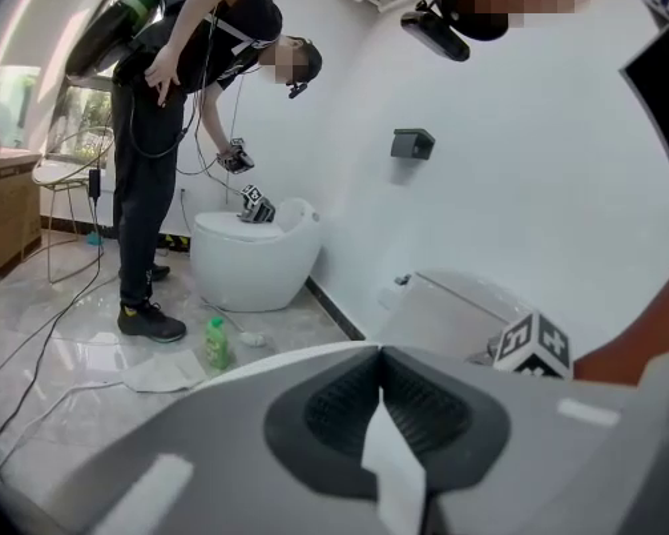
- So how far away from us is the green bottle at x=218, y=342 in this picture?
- 67.8 centimetres.
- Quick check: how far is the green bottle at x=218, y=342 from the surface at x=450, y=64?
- 162.1 centimetres.
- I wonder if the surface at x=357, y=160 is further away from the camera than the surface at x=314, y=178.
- No.
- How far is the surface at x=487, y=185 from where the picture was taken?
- 56.4 centimetres.
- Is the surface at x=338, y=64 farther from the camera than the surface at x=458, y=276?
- Yes.
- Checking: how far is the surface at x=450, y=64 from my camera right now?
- 60.7 centimetres.
